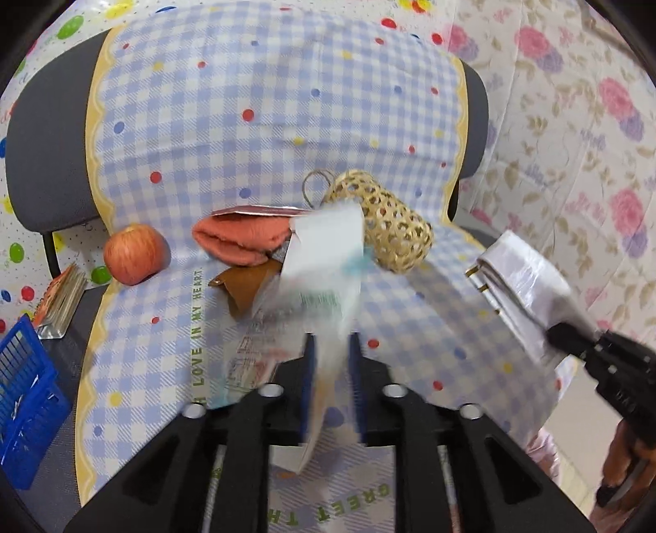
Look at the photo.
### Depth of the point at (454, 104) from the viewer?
32.5 cm

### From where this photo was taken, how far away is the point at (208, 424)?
6.2 cm

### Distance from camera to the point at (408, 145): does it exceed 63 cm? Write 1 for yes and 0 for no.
0

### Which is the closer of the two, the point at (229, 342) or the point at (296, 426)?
the point at (296, 426)

